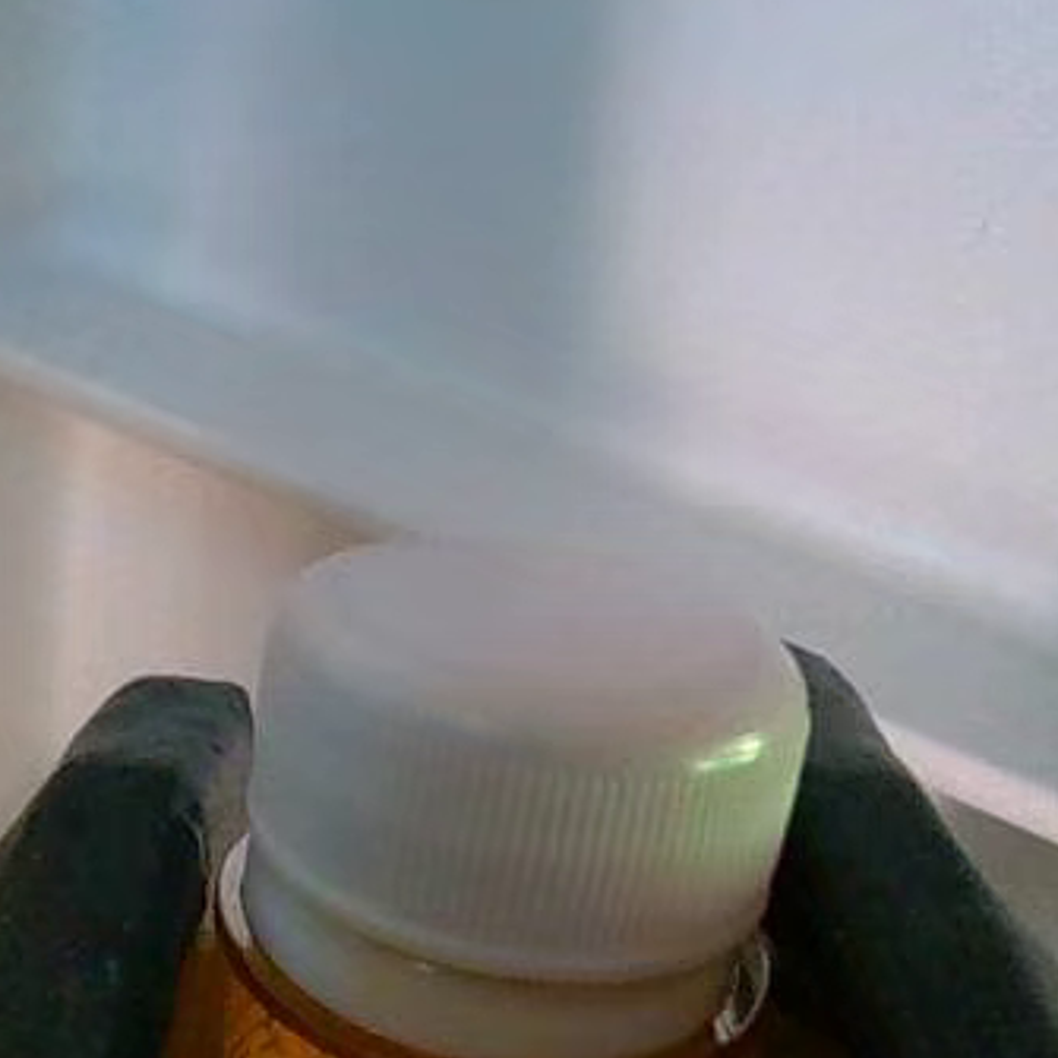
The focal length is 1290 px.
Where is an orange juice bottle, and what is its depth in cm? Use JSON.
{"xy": [529, 765], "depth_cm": 6.0}
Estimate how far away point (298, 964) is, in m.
0.068
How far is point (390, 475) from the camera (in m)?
0.271
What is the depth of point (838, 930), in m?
0.065
